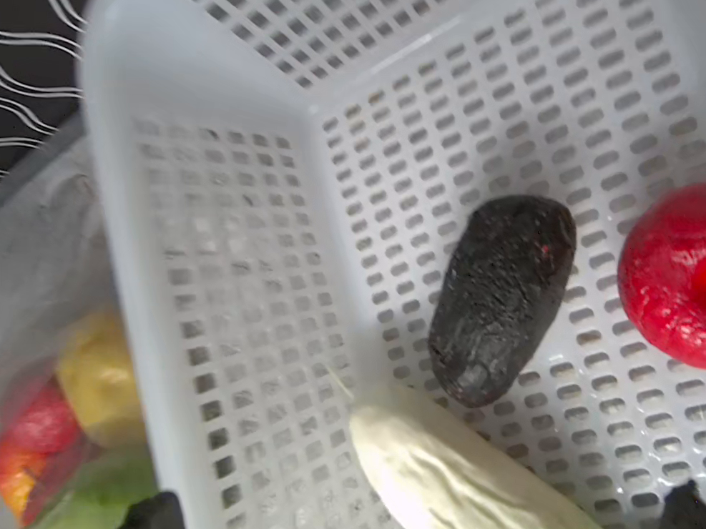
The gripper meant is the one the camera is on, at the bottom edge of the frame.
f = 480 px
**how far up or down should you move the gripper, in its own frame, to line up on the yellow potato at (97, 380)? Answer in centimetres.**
The TCP, moving up or down in the tool frame to center on the yellow potato at (97, 380), needs to go 10.7 centimetres down.

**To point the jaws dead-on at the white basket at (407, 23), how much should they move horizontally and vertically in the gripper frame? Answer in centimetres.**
0.5 centimetres to the left and 7.2 centimetres up in the tool frame.

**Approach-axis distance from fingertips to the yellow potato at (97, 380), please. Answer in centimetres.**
Roughly 15.8 centimetres ahead of the tips.

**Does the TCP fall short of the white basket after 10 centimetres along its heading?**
Yes.

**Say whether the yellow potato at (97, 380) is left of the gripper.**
Yes.

